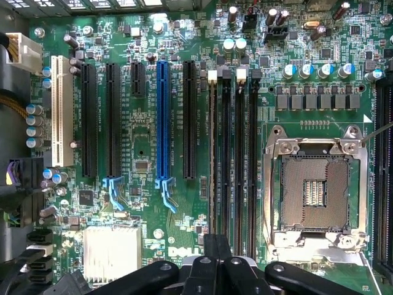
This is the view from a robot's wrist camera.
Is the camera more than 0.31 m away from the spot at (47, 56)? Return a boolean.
false
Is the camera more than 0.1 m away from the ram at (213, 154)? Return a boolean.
true
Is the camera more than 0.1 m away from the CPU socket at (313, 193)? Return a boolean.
true
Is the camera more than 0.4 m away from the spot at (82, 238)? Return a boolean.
false
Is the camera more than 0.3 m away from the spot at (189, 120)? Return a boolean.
false
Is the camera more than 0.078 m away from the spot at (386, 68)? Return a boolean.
true
